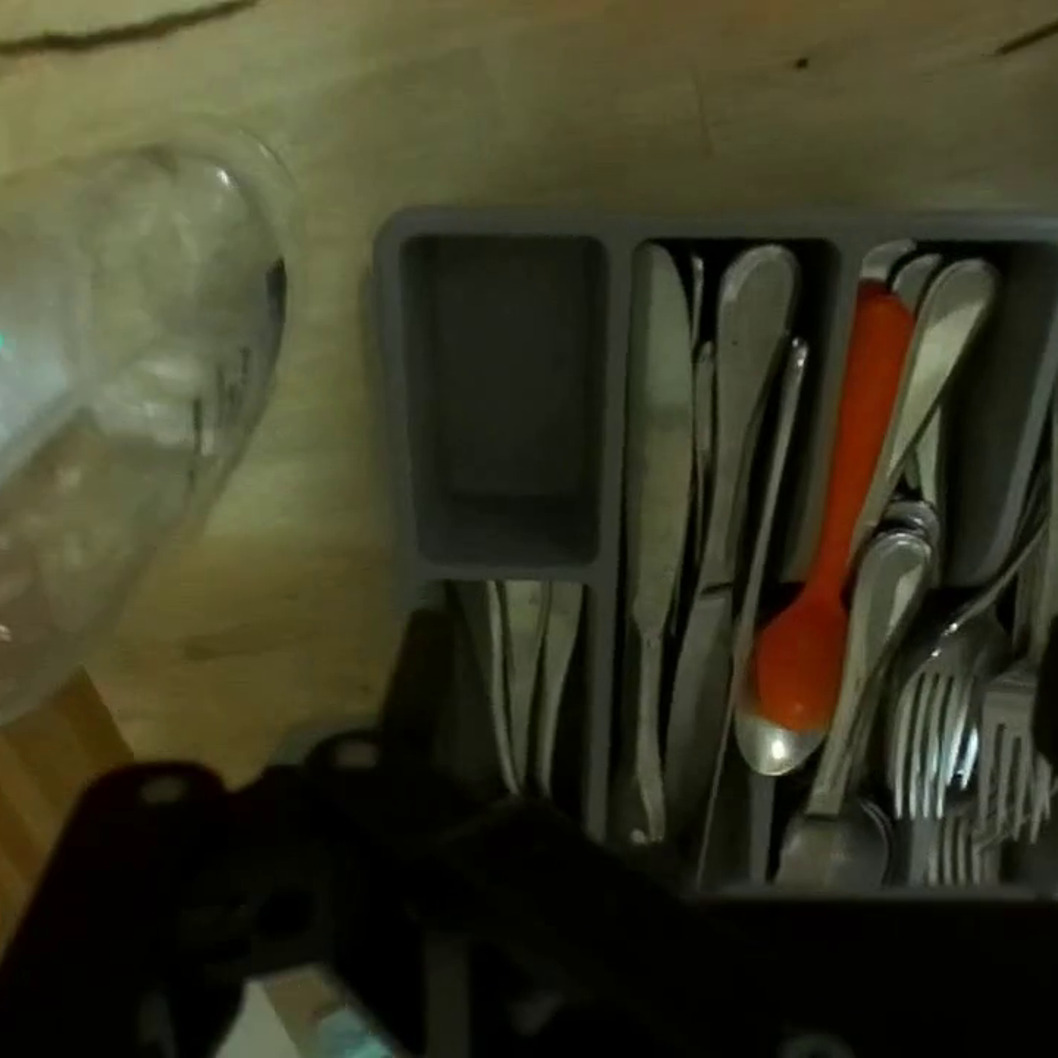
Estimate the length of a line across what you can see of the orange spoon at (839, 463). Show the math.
Physical span ≈ 15.8 cm
Edges: (785, 728), (877, 285)
Apparent span = √((877 - 785)² + (728 - 285)²) = 452 px
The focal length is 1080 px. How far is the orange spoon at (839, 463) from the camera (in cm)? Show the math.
Distance = focal length · physical span / apparent span = 1080 · 15.8 / 452 = 37.8 cm
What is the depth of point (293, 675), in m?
0.433
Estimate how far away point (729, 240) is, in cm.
30.3
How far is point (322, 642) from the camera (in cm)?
42.4
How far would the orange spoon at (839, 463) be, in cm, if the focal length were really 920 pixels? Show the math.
Distance = focal length · physical span / apparent span = 920 · 15.8 / 452 = 32.2 cm
